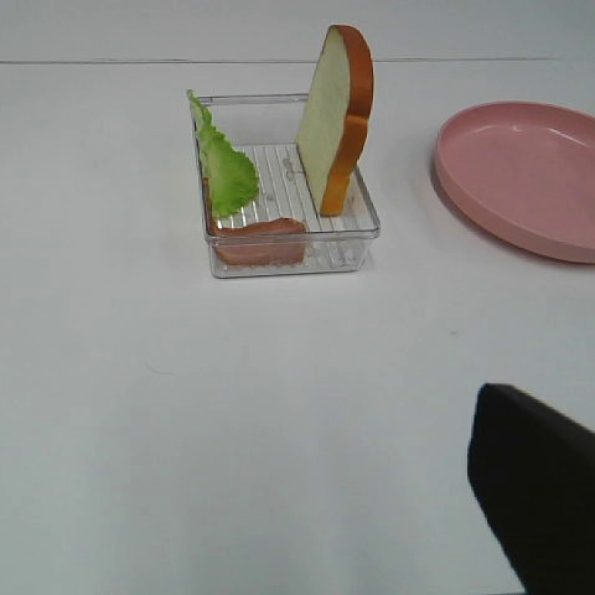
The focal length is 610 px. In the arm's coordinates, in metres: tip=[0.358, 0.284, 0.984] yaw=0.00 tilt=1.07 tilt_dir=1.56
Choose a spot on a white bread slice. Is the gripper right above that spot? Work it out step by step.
White bread slice: at (332, 130)
Where the gripper would land: below the picture
Gap right in the picture ≈ 0.093 m
Gap up in the picture ≈ 0.349 m
Picture right, in the arm's axes = (cos(yaw), sin(yaw)) = (cos(0.00), sin(0.00)) = (1.000, 0.000)
Picture up, in the arm's axes = (-sin(yaw), cos(yaw)) = (0.000, 1.000)
Move = gap right × picture right + gap up × picture up = 0.093 × (1.000, 0.000) + 0.349 × (0.000, 1.000) = (0.093, 0.349) m
Target = tip + move = (0.358, 0.284) + (0.093, 0.349) = (0.451, 0.633) m
Distance to move = √(0.093² + 0.349²) = 0.361 m
Lined up (within 0.02 m)? 0.361 ≥ 0.02, so no
